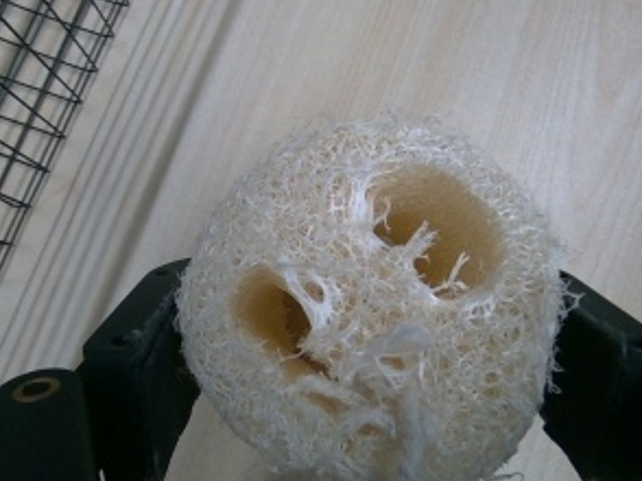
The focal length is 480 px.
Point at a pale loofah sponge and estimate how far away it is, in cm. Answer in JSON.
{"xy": [372, 296], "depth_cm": 6.7}
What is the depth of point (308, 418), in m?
0.063
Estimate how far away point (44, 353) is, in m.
0.154
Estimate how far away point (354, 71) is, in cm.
17.0
